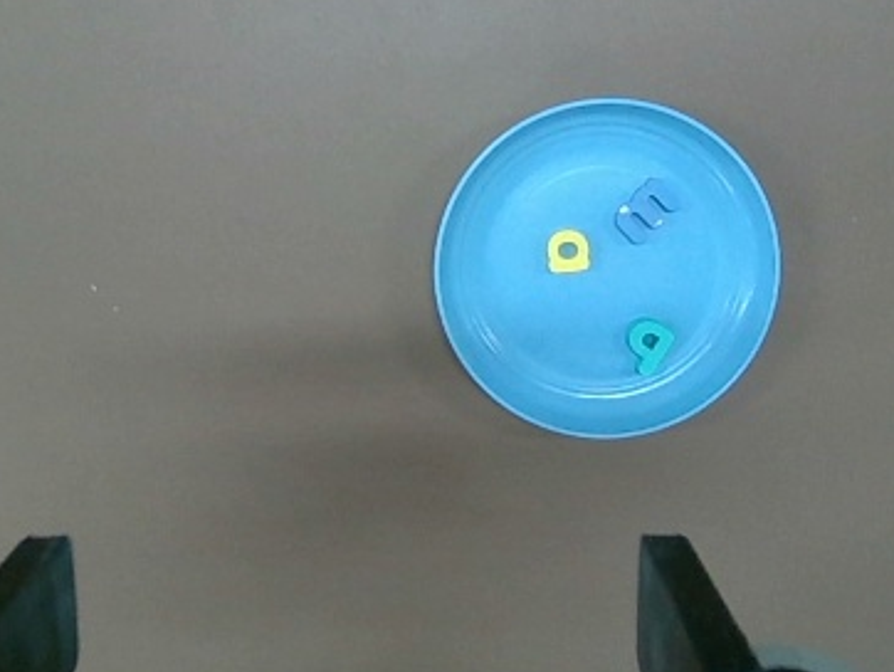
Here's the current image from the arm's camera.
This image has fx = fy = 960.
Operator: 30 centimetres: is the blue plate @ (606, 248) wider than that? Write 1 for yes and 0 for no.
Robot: 0
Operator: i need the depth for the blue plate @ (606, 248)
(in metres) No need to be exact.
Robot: I'd say 0.57 metres.
